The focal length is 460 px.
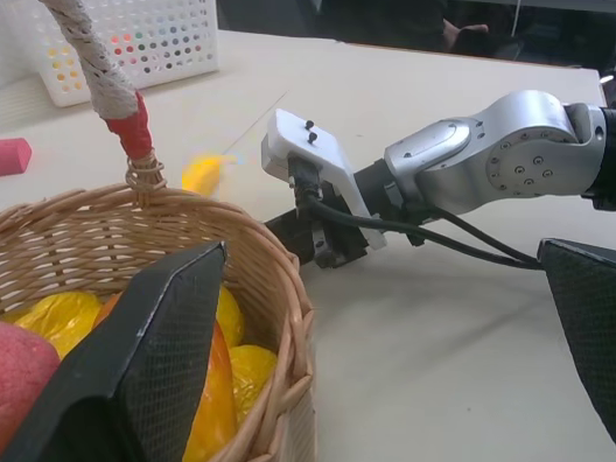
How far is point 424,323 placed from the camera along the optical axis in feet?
0.97

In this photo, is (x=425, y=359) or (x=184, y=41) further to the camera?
(x=184, y=41)

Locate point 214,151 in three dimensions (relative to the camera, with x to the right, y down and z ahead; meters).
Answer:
(-0.098, -0.085, 0.492)

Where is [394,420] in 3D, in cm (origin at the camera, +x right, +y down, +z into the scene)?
(4.7, 10.2, 24.7)

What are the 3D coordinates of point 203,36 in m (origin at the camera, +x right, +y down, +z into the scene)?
(-0.147, -0.275, 0.654)

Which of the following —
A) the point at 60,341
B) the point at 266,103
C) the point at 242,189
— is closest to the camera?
the point at 60,341

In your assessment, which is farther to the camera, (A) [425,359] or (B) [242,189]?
(B) [242,189]

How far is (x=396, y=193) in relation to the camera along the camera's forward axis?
11.41 inches

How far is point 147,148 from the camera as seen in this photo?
0.777 ft

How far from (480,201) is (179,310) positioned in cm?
24.7

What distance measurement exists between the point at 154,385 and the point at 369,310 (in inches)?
9.81

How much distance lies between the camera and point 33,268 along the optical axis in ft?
0.89

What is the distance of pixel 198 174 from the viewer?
1.414ft

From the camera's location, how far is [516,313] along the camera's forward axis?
0.30 meters

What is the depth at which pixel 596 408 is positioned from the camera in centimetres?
8.1

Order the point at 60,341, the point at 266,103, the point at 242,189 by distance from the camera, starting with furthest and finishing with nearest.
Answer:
the point at 266,103
the point at 242,189
the point at 60,341

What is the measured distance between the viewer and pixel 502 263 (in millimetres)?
315

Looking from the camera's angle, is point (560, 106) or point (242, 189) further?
point (242, 189)

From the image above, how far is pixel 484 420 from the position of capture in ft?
0.80

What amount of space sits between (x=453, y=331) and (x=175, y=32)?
0.55m

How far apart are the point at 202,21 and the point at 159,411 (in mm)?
667

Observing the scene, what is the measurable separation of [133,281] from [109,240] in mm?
224
